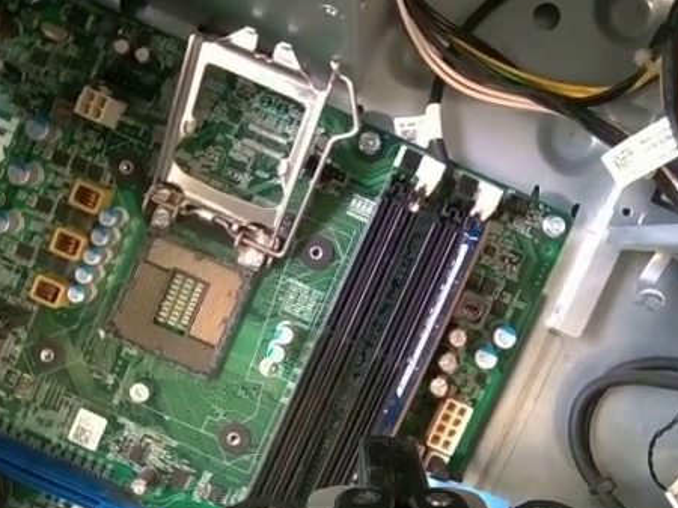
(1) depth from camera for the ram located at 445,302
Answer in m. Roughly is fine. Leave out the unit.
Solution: 0.19
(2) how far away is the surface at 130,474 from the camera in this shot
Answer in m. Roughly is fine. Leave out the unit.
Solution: 0.22
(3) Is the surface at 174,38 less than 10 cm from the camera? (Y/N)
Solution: N
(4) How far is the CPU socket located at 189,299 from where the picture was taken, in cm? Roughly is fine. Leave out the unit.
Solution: 22
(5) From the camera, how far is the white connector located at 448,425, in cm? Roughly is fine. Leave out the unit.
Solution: 21
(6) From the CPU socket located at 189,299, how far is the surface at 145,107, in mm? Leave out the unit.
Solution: 70
